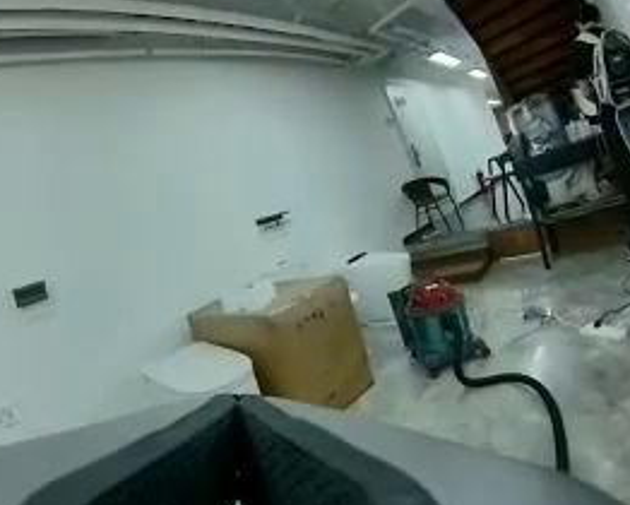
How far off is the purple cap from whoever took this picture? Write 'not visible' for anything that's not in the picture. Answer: not visible
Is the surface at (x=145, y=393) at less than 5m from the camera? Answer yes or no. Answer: yes
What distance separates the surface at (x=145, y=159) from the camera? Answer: about 2.17m
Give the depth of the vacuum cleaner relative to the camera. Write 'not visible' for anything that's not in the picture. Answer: about 1.91m
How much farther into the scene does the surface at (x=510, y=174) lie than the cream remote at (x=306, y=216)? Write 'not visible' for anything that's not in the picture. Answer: not visible
